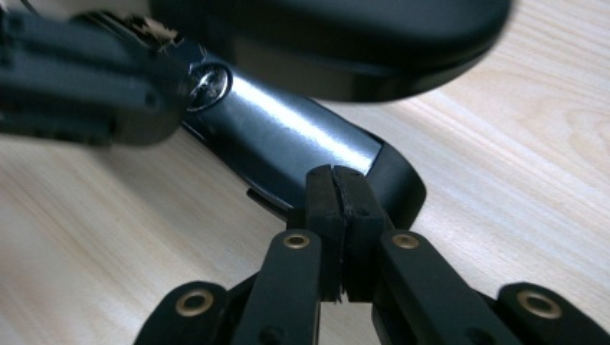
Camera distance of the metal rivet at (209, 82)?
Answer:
Its depth is about 13.7 cm.
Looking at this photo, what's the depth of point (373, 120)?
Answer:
It's 14.8 cm away.
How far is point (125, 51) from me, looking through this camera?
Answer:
I'd estimate 7.9 cm.
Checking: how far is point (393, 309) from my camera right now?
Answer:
It's about 7.0 cm away.
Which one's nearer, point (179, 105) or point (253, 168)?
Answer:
Point (179, 105) is closer.
